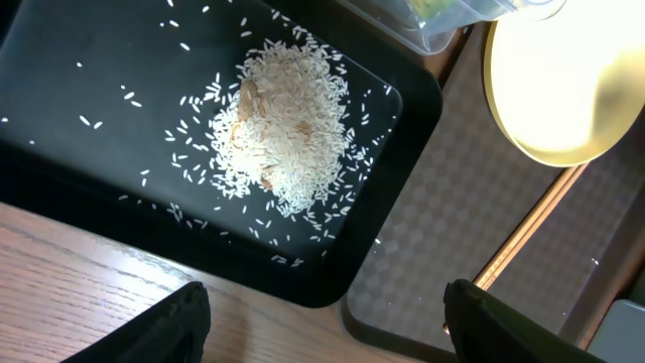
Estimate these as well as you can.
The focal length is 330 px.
| fingers to the black tray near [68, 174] forward along the gripper's pointing direction | 0.12 m |
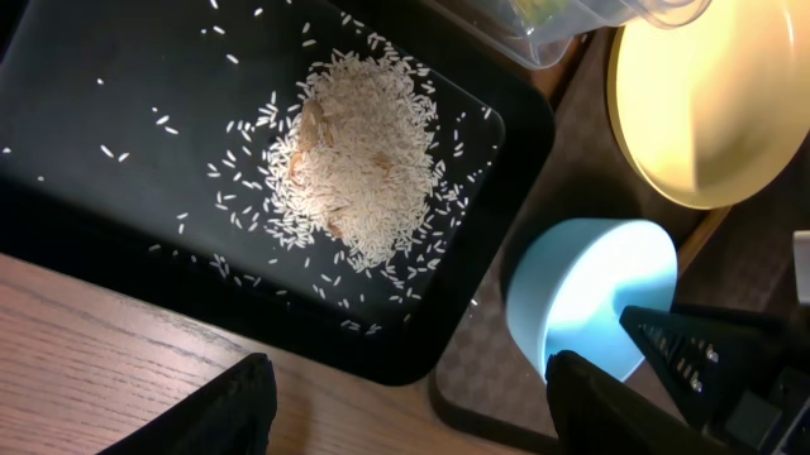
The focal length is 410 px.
| fingers to the black tray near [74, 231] forward along the gripper's pointing direction | 0.12 m |
